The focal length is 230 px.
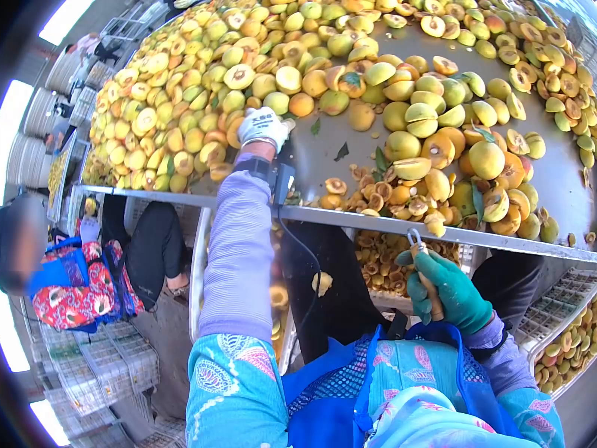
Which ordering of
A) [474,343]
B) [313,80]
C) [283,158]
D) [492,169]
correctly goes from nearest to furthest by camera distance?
1. [474,343]
2. [492,169]
3. [313,80]
4. [283,158]

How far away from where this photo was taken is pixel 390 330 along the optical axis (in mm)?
361

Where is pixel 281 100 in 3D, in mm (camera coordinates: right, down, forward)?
(-42, -257, 429)

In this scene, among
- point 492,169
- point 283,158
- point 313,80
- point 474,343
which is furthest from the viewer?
point 283,158

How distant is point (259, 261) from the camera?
0.910ft

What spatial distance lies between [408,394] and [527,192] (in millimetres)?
392

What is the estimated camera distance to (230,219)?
292 mm

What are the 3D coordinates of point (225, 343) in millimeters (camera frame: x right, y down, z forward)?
(-71, 109, 185)

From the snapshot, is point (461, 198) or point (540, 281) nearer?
point (461, 198)

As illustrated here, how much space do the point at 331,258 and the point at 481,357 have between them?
30.4cm

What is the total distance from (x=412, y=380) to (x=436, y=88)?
1.486ft

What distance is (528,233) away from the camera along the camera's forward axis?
0.250 meters

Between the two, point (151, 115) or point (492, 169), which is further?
point (151, 115)

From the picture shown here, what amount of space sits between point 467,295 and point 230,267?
0.293m

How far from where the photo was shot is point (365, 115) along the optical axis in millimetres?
381

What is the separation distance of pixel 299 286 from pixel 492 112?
48.8cm

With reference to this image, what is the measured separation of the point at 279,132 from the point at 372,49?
27.1cm

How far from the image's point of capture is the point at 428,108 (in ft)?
0.966

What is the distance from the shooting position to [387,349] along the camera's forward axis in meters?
0.260

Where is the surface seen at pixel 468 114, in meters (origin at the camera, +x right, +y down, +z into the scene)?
(0.304, -0.206, 0.297)

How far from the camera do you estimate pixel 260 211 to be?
12.26 inches

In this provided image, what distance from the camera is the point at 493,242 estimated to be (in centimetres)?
26.1

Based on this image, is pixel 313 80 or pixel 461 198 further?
pixel 313 80
